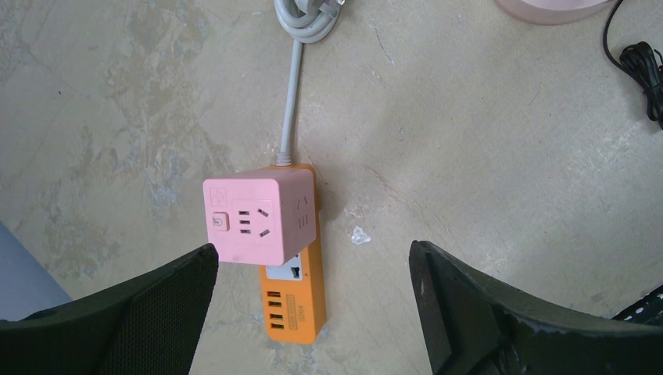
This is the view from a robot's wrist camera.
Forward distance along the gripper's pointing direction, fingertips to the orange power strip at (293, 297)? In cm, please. ~4.5 cm
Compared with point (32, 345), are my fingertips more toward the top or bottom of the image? Top
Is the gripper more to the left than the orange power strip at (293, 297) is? No
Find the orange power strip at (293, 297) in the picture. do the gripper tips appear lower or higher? Higher
